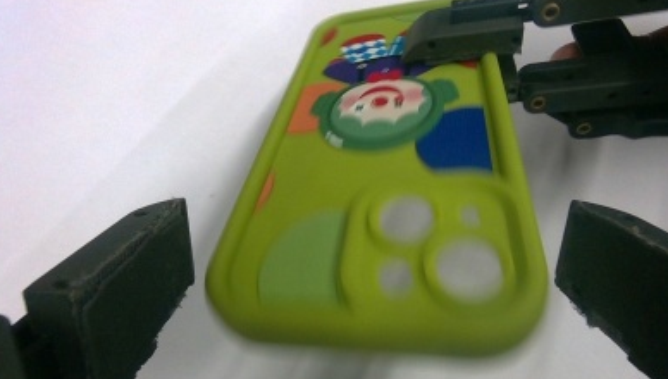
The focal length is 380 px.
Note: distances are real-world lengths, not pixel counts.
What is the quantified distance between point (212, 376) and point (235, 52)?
0.183 metres

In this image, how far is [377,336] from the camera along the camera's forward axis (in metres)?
0.088

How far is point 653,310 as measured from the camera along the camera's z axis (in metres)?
0.064

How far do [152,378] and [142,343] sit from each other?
0.107 metres

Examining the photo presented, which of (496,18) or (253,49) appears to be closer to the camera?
(496,18)

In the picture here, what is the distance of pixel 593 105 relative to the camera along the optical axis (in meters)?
0.142

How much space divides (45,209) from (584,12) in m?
0.248

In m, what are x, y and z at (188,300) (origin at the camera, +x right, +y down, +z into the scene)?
(-0.065, 0.050, 0.169)

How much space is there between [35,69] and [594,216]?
0.287 metres

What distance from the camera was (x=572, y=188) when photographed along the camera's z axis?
7.90 inches

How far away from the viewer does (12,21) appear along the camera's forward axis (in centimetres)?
24.3

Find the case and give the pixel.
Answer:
[389, 214]

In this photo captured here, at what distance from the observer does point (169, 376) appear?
0.155 meters

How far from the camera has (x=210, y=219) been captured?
186 mm

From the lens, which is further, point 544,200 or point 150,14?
point 150,14

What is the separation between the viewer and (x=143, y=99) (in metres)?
0.218

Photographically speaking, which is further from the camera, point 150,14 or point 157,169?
point 150,14

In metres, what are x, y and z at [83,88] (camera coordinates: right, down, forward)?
(-0.147, -0.059, 0.220)
